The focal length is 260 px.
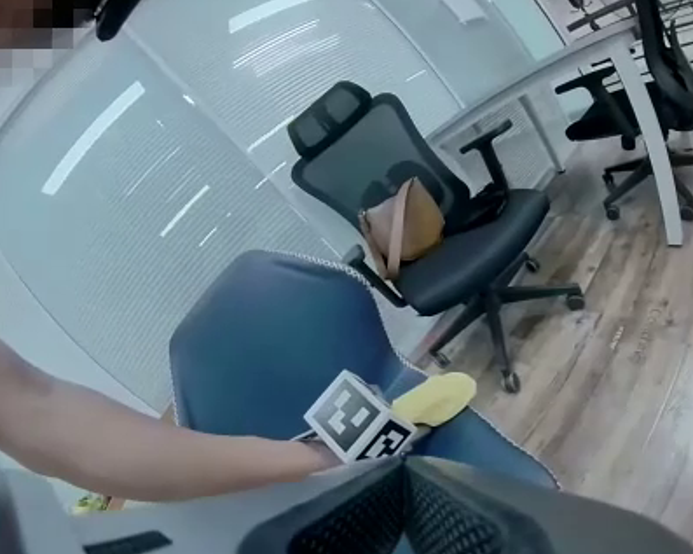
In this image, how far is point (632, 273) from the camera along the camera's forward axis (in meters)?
0.56

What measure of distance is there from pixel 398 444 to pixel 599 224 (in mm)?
1286

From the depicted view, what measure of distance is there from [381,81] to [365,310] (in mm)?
1222

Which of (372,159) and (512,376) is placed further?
(372,159)

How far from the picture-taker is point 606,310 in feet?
1.87

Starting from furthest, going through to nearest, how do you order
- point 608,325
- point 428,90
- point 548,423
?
point 428,90 > point 608,325 > point 548,423

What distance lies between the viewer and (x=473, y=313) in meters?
0.92

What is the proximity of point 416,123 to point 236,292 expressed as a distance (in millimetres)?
1189

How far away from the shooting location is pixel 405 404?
1.089ft

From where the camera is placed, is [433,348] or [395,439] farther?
[433,348]

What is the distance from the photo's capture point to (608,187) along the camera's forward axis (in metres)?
0.95

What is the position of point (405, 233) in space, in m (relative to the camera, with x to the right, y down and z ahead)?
(0.186, -0.143, 0.837)

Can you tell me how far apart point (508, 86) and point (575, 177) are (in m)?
1.07

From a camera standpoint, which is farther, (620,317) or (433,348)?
(433,348)

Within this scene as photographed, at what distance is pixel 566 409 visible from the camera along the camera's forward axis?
471mm

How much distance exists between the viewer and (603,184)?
39.33 inches

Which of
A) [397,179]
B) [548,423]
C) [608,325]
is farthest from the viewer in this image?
[397,179]

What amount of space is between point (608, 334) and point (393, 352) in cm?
65.6

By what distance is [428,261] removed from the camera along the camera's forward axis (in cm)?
79.2

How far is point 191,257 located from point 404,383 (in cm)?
92.0

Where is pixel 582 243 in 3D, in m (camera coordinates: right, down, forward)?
(0.975, -0.184, 0.849)

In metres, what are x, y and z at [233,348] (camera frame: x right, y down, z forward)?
(-0.203, 0.119, 0.452)

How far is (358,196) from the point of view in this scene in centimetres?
97.8
